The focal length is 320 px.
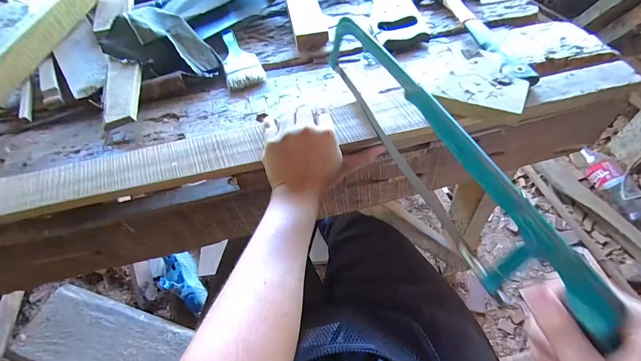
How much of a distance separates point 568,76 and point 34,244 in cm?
76.2

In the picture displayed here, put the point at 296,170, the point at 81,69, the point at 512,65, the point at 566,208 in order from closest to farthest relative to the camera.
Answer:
the point at 296,170 < the point at 512,65 < the point at 81,69 < the point at 566,208

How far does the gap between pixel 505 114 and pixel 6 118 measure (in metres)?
0.713

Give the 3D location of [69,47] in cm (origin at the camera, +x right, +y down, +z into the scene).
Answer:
(-44.2, -23.5, 56.1)

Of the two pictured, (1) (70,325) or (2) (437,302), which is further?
(1) (70,325)

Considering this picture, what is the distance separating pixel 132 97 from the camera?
0.456 meters

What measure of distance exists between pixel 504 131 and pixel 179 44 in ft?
1.714

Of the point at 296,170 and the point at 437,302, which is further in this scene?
the point at 437,302

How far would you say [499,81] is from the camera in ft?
1.339

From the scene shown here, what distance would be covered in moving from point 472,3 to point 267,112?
1.531 feet

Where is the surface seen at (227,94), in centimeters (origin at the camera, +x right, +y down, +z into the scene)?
(-14.8, -13.6, 50.6)

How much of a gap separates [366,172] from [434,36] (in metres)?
0.306

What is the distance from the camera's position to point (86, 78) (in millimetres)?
496

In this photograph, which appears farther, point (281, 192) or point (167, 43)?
point (167, 43)

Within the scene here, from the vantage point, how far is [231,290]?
0.896 ft

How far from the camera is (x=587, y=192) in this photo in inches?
42.81

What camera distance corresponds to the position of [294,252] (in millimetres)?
308

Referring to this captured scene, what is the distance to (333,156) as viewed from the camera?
0.371m

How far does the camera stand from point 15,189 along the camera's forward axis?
1.228 ft

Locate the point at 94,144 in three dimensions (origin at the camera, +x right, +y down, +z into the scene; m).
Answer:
(-0.319, -0.051, 0.450)

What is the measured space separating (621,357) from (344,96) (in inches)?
15.59

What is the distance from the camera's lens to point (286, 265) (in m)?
0.291

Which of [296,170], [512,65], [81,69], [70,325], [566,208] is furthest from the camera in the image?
[566,208]
